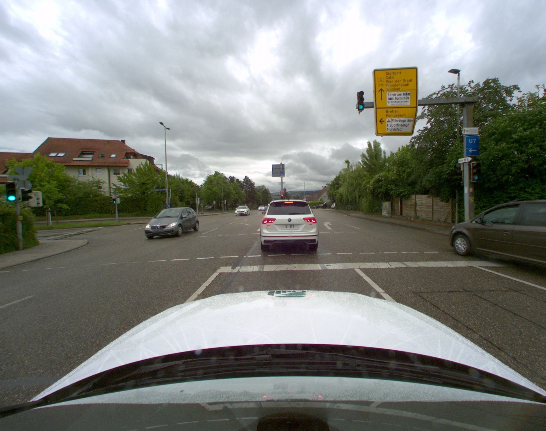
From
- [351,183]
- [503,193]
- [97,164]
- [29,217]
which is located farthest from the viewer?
[97,164]

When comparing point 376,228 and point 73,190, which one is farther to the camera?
point 73,190

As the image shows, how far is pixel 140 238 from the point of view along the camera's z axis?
43.9 feet

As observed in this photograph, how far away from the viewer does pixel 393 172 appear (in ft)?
67.9

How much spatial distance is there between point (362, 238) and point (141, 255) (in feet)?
27.6

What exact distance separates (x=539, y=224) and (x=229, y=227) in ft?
48.5

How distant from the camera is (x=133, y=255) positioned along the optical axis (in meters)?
8.13

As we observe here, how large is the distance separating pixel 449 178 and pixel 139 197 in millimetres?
38808

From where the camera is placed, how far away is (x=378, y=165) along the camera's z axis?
76.3 ft

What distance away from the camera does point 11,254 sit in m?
9.89

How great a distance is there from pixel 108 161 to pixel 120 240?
3699 centimetres

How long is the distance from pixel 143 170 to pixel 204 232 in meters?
28.6

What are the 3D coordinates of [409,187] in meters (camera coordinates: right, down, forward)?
(11.10, -2.27, 18.30)

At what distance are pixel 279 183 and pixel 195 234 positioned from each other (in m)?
25.2

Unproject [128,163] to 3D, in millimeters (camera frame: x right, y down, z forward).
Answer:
(-25789, -9338, 42561)

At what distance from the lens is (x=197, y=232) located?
14.5 meters

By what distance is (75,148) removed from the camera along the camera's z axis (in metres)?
43.2

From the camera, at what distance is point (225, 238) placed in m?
10.9

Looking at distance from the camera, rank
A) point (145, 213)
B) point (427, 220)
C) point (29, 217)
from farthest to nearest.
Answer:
point (145, 213), point (427, 220), point (29, 217)

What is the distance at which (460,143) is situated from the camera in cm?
1117

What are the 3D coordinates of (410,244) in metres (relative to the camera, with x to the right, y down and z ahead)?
(4.98, 1.02, 8.24)

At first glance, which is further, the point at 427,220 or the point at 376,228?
the point at 427,220

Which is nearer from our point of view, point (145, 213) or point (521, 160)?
point (521, 160)
